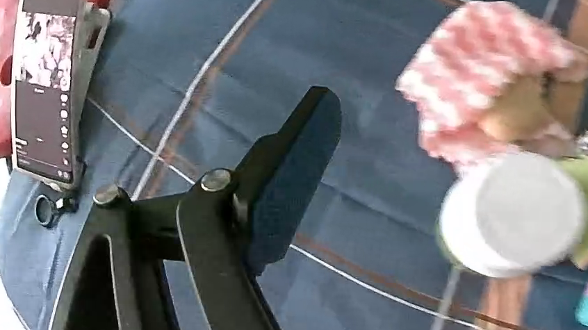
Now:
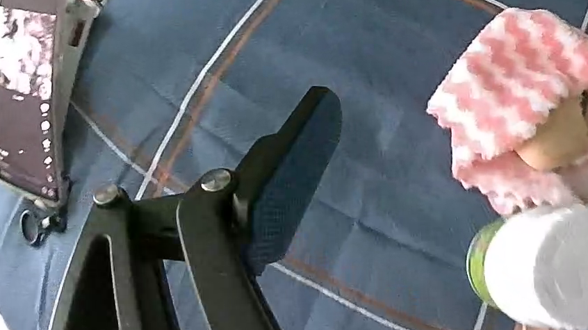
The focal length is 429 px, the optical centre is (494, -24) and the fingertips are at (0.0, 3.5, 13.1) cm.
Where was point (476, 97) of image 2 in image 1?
[439, 75]
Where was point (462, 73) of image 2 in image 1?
[427, 55]
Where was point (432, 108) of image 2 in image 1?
[401, 85]
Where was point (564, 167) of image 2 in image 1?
[526, 140]
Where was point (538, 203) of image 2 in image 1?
[497, 169]
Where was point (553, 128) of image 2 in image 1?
[511, 103]
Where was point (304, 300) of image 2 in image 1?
[290, 266]
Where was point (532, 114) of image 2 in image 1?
[489, 88]
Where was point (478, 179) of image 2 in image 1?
[444, 149]
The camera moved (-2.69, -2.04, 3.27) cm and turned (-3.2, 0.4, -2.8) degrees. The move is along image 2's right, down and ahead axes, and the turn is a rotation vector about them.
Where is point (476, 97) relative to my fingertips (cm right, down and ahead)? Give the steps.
In image 1: (439, 75)
Lens distortion: small
Corrected for the turn = (439, 75) rotated by (3.2, -0.4, 2.8) degrees = (432, 47)
Shift in y = 47 - 97 = -50 px
Pixels from centre = 47 - (-24) = 71 px
Depth = (focal length * move down - pixels from centre * move ahead) / shift = (429 * (-2.04) - 71 * 3.27) / (-50) = (-875.16 - 232.17) / (-50) = -1107.33 / (-50) = 22.1 cm
Right of the camera = (x - centre x) * depth / focal length = (476 - 494) * 22.1 / 429 = -0.9 cm
Down from the camera = (y - centre y) * depth / focal length = (97 - (-24)) * 22.1 / 429 = 6.2 cm
Offset = (right, down, depth) - fingertips = (-0.9, 6.2, 22.1) - (0.0, 3.5, 13.1) = (-0.9, 2.7, 9.0) cm
Between the fingers? no
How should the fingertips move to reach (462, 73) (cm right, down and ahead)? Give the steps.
In image 1: (427, 55)
Lens distortion: small
Corrected for the turn = (427, 55) rotated by (3.2, -0.4, 2.8) degrees = (421, 27)
Shift in y = 27 - 73 = -46 px
Pixels from centre = 27 - (-24) = 51 px
Depth = (focal length * move down - pixels from centre * move ahead) / shift = (429 * (-2.04) - 51 * 3.27) / (-46) = (-875.16 - 166.77) / (-46) = -1041.93 / (-46) = 22.7 cm
Right of the camera = (x - centre x) * depth / focal length = (462 - 494) * 22.7 / 429 = -1.7 cm
Down from the camera = (y - centre y) * depth / focal length = (73 - (-24)) * 22.7 / 429 = 5.1 cm
Offset = (right, down, depth) - fingertips = (-1.7, 5.1, 22.7) - (0.0, 3.5, 13.1) = (-1.7, 1.6, 9.6) cm
Between the fingers? no
